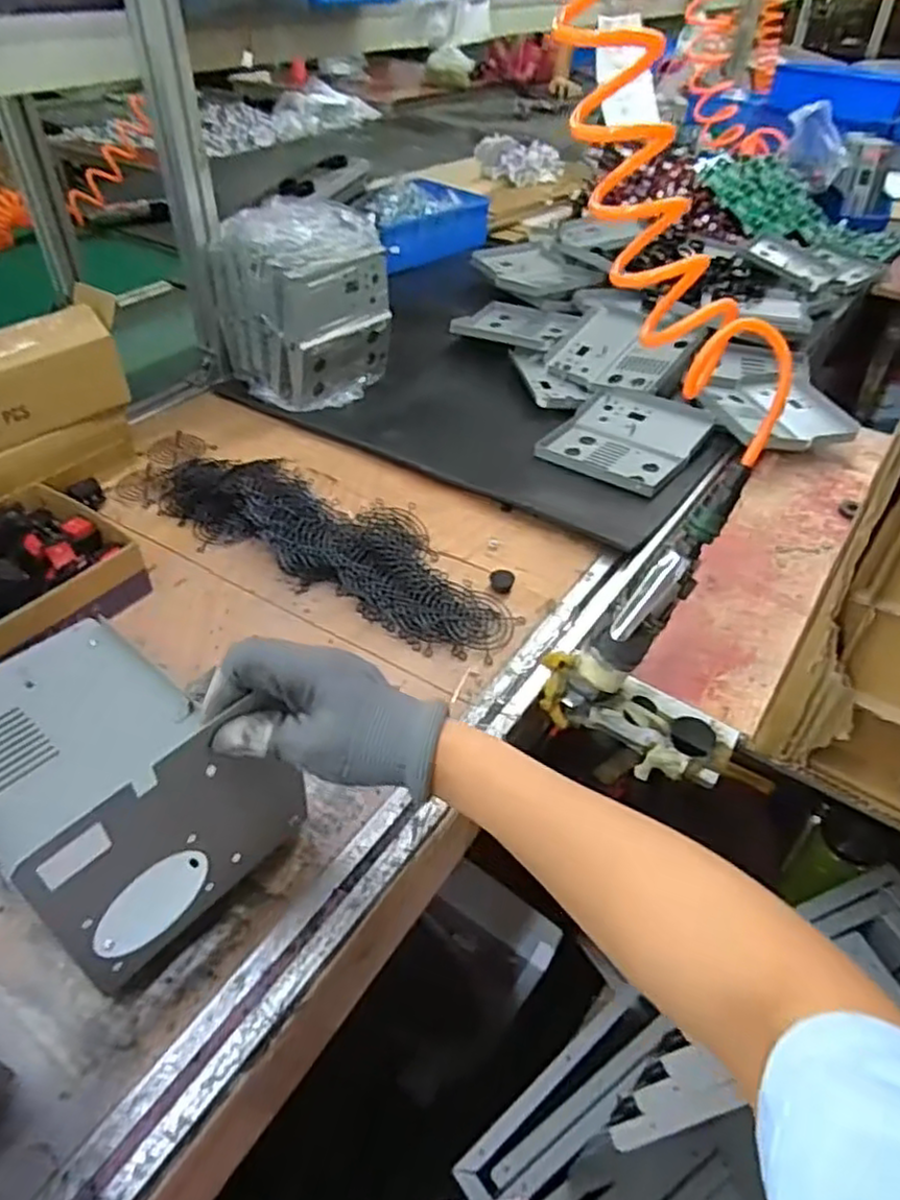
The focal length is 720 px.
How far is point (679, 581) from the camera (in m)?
0.529
